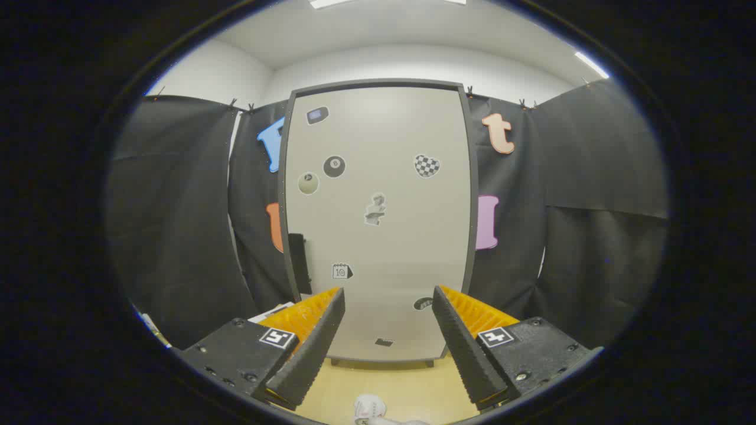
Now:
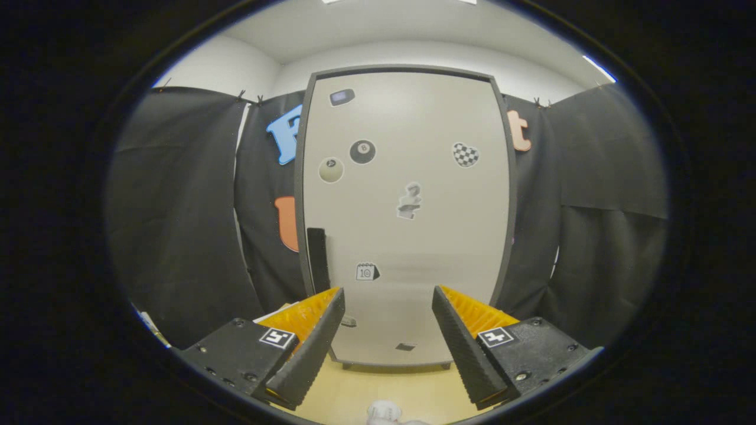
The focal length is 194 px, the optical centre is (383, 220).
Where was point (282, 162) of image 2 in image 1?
[272, 169]
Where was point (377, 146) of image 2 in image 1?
[347, 161]
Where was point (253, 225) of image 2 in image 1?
[246, 230]
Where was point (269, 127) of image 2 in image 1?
[260, 136]
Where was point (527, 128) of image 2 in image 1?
[510, 130]
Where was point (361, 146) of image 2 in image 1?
[333, 161]
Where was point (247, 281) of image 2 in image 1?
[242, 285]
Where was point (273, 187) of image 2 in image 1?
[264, 193]
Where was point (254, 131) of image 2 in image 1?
[245, 139]
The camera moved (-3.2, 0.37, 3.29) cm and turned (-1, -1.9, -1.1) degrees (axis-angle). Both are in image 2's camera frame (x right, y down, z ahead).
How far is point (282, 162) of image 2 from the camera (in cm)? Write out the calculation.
Same point in image 1: (272, 169)
Lens distortion: too large to triangulate
Depth by eye: about 88.1 cm
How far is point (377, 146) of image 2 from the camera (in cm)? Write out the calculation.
Same point in image 1: (347, 161)
Lens distortion: too large to triangulate
Depth by eye: about 20.1 cm
